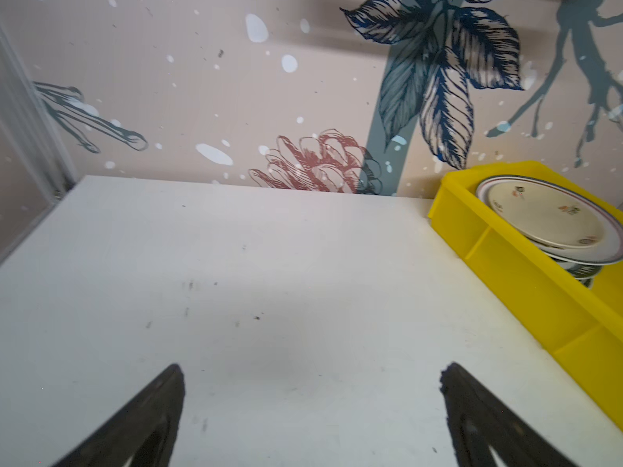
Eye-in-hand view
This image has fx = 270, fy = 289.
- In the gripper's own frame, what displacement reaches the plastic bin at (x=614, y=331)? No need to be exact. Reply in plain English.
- The gripper should go 12 inches right, 5 inches down and 5 inches forward.
